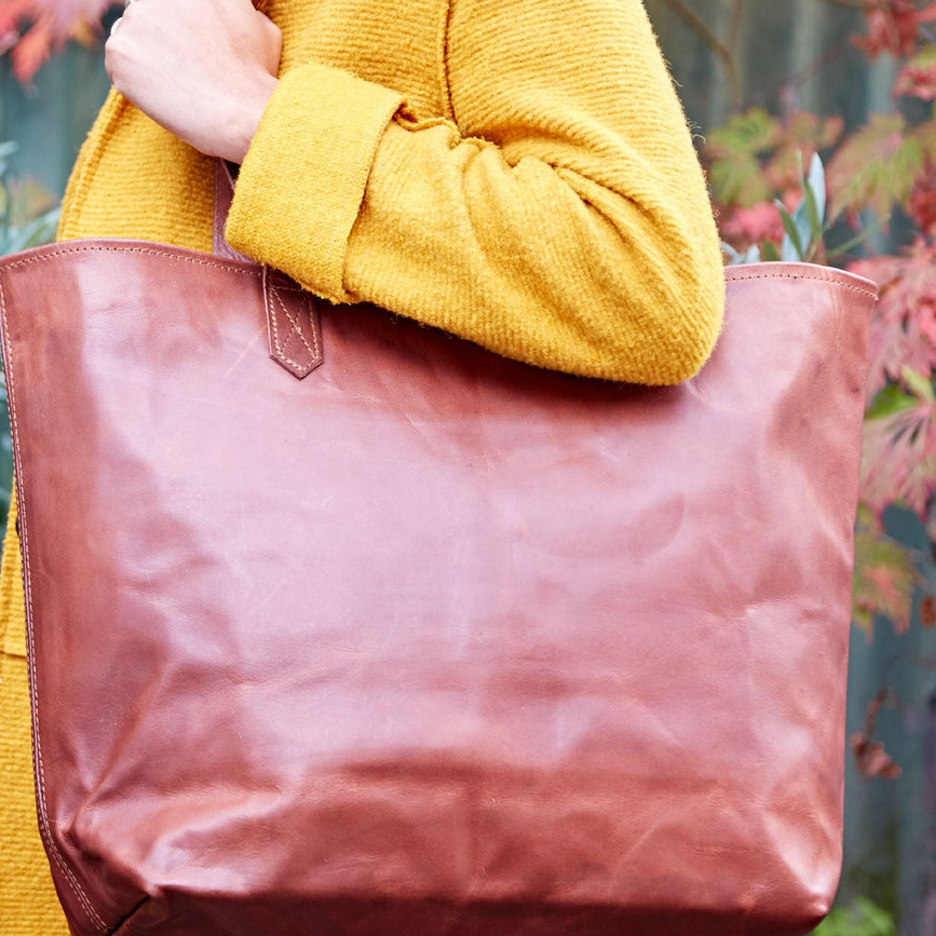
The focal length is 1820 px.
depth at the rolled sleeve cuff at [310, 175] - 40 in
